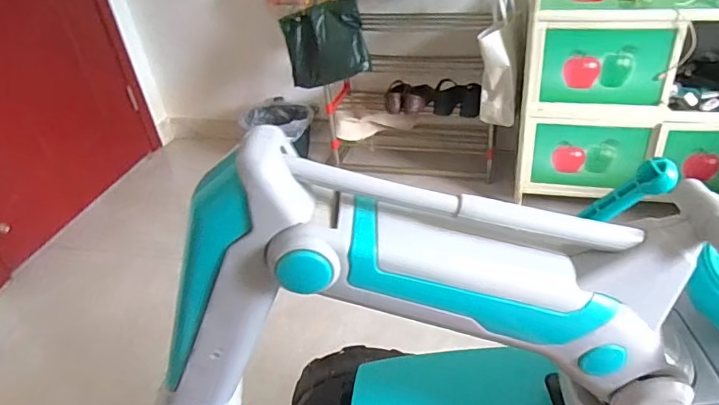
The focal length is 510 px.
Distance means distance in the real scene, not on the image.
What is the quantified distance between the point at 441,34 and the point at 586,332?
5.041ft

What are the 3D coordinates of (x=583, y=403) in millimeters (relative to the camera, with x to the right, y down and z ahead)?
(174, 154, 382)

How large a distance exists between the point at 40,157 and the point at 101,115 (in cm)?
25.5

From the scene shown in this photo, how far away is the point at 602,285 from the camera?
0.31 metres

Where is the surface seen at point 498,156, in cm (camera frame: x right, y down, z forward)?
(47.5, -15.8, 168.3)

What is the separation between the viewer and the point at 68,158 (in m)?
1.76

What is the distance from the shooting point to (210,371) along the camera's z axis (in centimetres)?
35.3

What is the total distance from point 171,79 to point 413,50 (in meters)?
0.98

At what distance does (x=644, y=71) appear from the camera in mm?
1265

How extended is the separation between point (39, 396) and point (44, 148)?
817 millimetres

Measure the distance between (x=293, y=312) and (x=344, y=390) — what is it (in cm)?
82.2

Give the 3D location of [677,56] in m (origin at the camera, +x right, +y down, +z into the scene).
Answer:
(0.805, -0.368, 1.217)

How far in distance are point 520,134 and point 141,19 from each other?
148.8 cm

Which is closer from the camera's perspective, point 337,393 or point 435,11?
point 337,393

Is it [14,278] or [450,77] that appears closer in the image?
[14,278]

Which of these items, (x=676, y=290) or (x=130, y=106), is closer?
(x=676, y=290)

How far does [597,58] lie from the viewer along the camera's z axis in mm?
1288

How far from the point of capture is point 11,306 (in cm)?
140.3

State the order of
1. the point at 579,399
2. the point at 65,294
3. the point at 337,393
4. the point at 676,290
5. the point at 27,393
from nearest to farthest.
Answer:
the point at 676,290 → the point at 579,399 → the point at 337,393 → the point at 27,393 → the point at 65,294

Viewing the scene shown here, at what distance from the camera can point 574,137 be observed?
56.11 inches

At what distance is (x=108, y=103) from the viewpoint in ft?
6.17

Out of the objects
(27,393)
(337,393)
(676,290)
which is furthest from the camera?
(27,393)

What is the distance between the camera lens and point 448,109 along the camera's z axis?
64.75 inches
